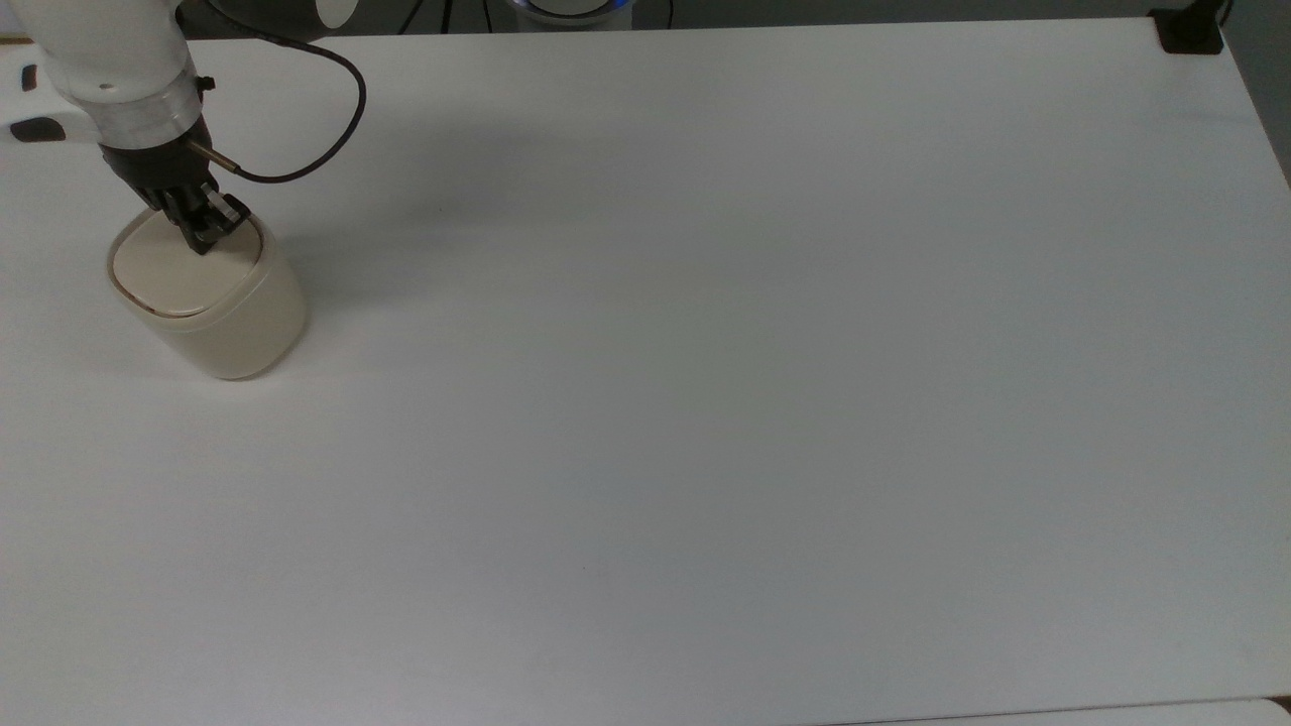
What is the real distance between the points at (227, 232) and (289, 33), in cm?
20.0
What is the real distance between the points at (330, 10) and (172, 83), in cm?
11.9
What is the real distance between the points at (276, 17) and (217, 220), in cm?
21.4
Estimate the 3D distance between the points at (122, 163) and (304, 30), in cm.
18.3
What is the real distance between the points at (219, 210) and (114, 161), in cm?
8.1
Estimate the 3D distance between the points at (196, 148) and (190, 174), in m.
0.022
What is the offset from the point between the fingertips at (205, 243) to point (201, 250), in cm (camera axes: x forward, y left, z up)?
-1.2, -0.2, -0.8
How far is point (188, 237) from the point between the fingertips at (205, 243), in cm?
2.4
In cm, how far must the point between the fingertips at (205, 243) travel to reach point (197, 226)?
5.2
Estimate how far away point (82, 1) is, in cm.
51.2
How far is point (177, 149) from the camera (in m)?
0.649
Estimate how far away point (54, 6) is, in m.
0.511
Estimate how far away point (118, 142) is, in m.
0.615
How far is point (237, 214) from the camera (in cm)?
71.9
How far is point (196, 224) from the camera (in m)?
0.752
